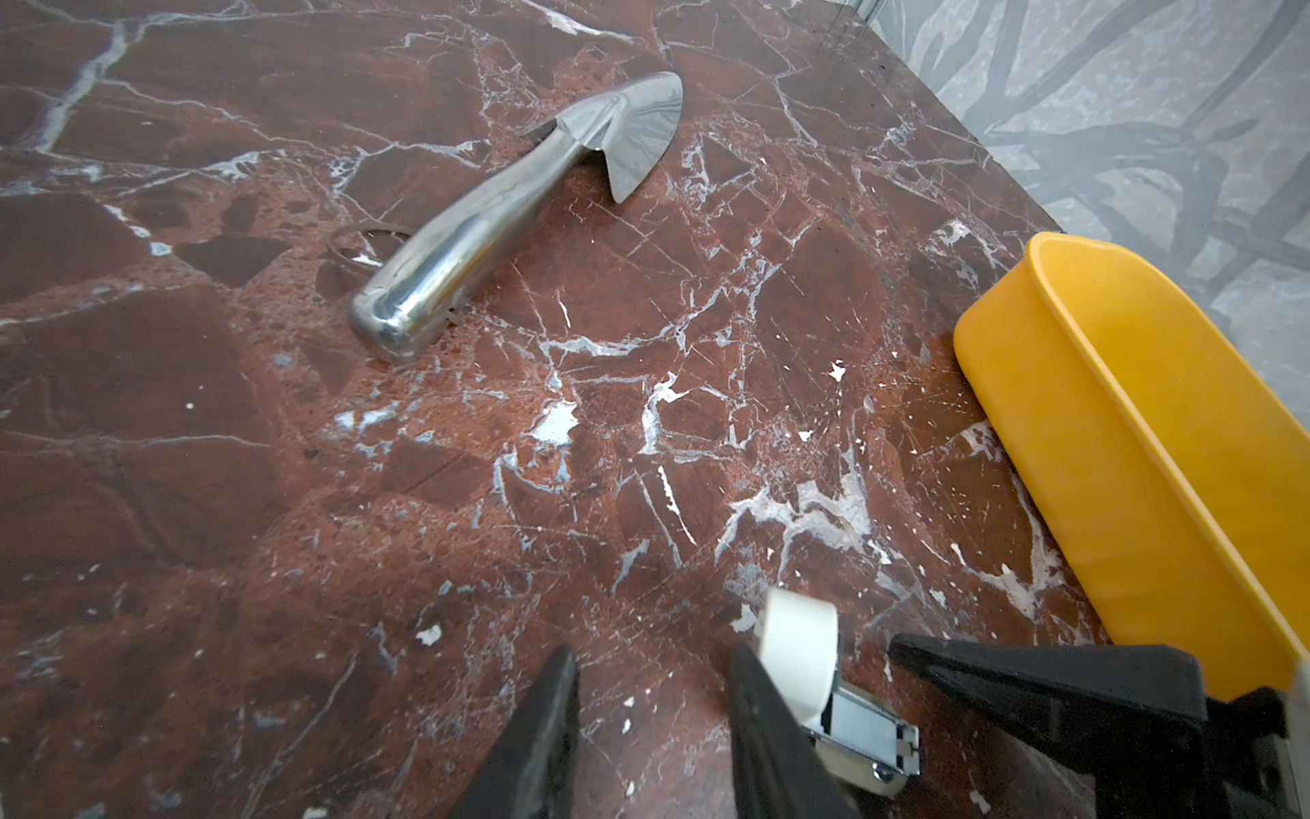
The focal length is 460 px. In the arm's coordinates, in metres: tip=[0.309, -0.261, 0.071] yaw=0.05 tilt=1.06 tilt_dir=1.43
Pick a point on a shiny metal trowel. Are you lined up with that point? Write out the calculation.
Shiny metal trowel: pixel (621, 123)
Where the gripper would land if lowered vertically: (585, 690)
Offset right in the image ≈ -0.004 m
Offset up in the image ≈ 0.242 m
Image right, in the arm's axes = (cos(yaw), sin(yaw)) = (cos(0.05), sin(0.05)) = (0.999, 0.050)
Image up, in the arm's axes = (-sin(yaw), cos(yaw)) = (-0.050, 0.999)
Move = offset right × image right + offset up × image up = -0.004 × (0.999, 0.050) + 0.242 × (-0.050, 0.999) = (-0.016, 0.242) m
Target = tip + move = (0.309, -0.261) + (-0.016, 0.242) = (0.293, -0.019) m
Distance to move = √((-0.016)² + 0.242²) = 0.243 m
Lined up (within 0.02 m)? 0.243 ≥ 0.02, so no
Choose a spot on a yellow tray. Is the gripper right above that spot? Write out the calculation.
Yellow tray: pixel (1157, 448)
Where the gripper would land if lowered vertically: (585, 690)
Offset right in the image ≈ 0.228 m
Offset up in the image ≈ 0.081 m
Image right, in the arm's axes = (cos(yaw), sin(yaw)) = (cos(0.05), sin(0.05)) = (0.999, 0.050)
Image up, in the arm's axes = (-sin(yaw), cos(yaw)) = (-0.050, 0.999)
Move = offset right × image right + offset up × image up = 0.228 × (0.999, 0.050) + 0.081 × (-0.050, 0.999) = (0.224, 0.092) m
Target = tip + move = (0.309, -0.261) + (0.224, 0.092) = (0.533, -0.169) m
Distance to move = √(0.224² + 0.092²) = 0.242 m
Lined up (within 0.02 m)? 0.242 ≥ 0.02, so no
